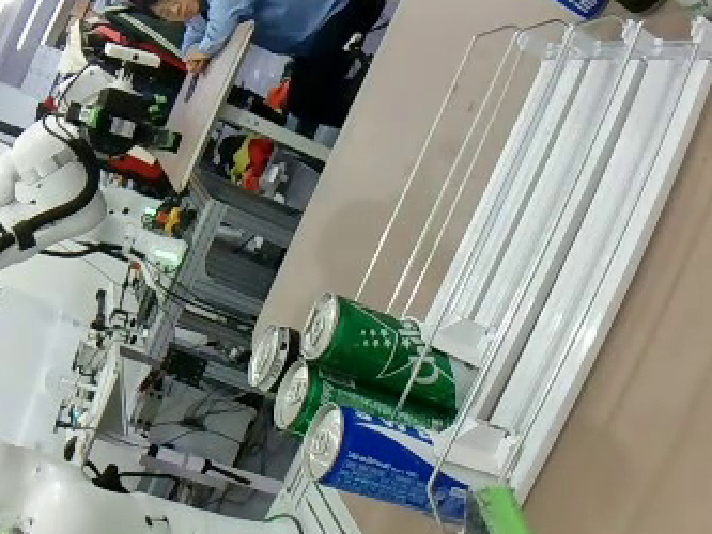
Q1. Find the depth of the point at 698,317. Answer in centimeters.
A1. 42.5 centimeters

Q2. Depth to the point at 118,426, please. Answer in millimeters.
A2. 3099 millimeters

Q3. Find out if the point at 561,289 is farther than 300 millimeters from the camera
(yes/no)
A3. yes

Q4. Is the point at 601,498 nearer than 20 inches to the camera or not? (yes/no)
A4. yes

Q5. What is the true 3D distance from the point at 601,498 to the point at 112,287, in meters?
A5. 3.720 meters

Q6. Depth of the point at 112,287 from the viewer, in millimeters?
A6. 3879 millimeters

